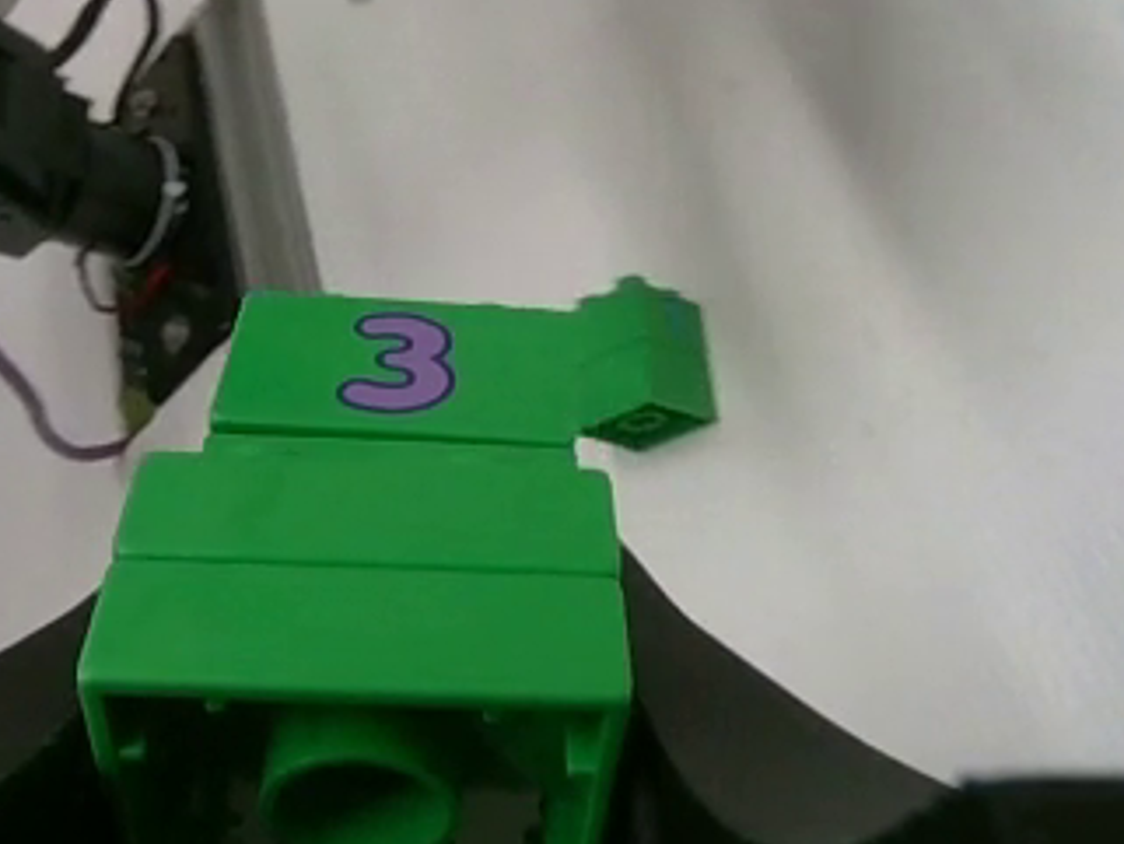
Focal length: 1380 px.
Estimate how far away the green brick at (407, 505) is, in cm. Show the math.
Actual span ≈ 3.2 cm
Edges: (132, 495), (612, 514)
Span in pixels = √((612 − 132)² + (514 − 495)²) = 480 px
Depth = focal length × actual span ÷ span in pixels = 1380 × 3.2 ÷ 480 = 9.2 cm
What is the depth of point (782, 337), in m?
0.396
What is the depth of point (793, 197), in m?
0.404
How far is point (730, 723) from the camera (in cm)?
8.7
